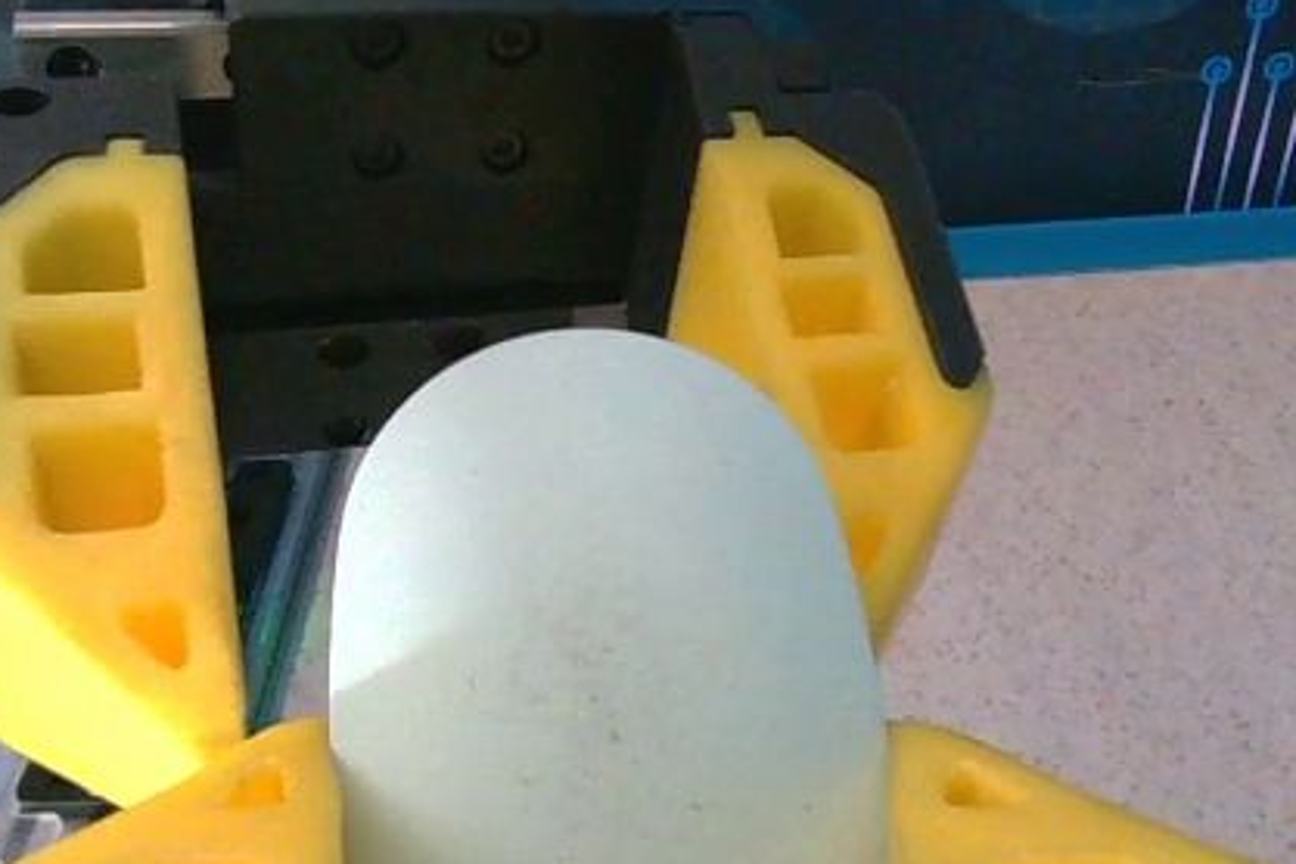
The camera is 413 mm above the tabletop.
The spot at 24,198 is 360 mm above the tabletop.
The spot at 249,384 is 321 mm above the tabletop.
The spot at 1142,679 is 0 mm above the tabletop.
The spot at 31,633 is 340 mm above the tabletop.
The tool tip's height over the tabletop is 330 mm.
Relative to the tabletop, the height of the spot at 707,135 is 350 mm.
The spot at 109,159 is 361 mm above the tabletop.
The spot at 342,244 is 336 mm above the tabletop.
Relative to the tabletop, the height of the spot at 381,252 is 333 mm.
